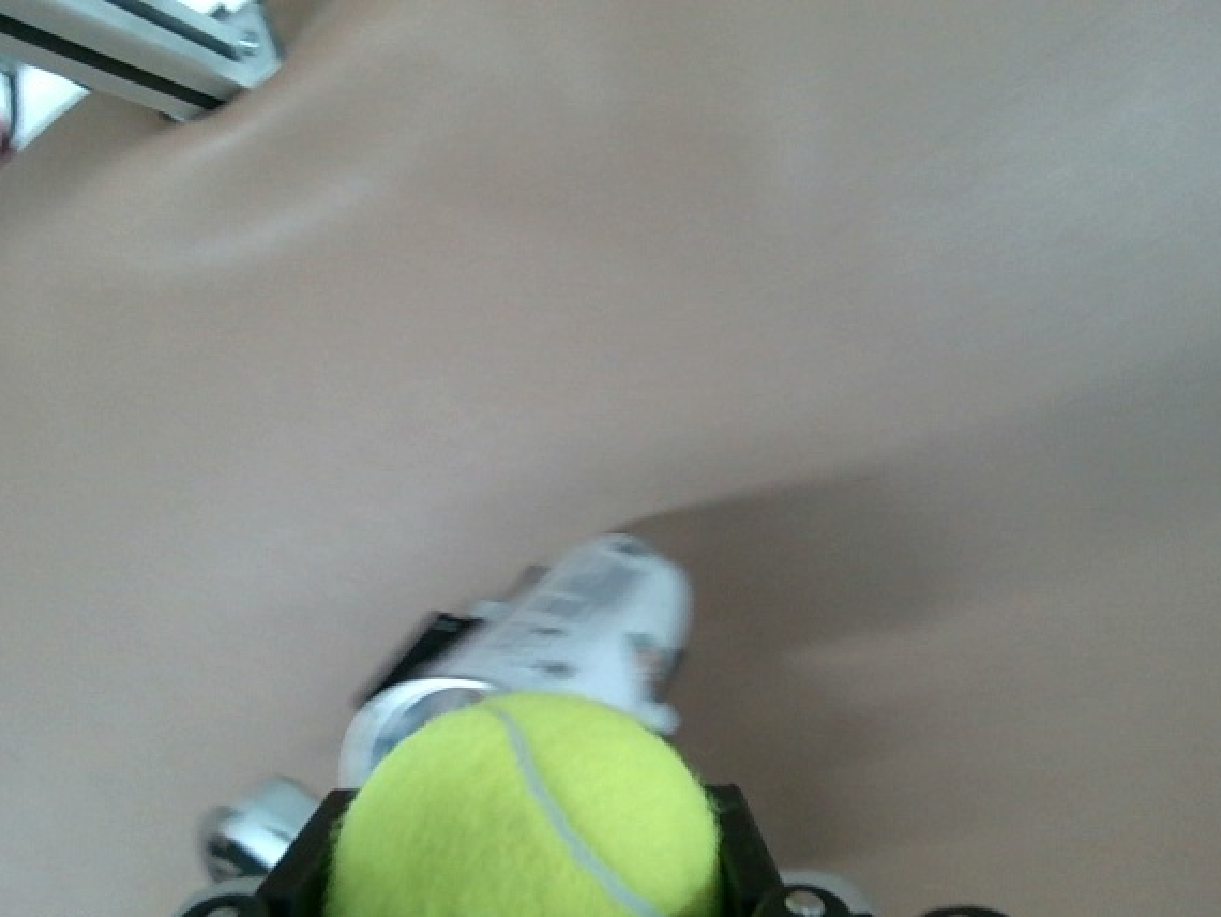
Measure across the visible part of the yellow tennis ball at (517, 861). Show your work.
True size ≈ 5.8 cm
Edges: (335, 861), (716, 861)
Size in the image = 716 - 335 = 381 px
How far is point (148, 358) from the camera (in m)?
0.495
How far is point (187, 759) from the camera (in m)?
0.548
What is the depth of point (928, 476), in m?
0.385
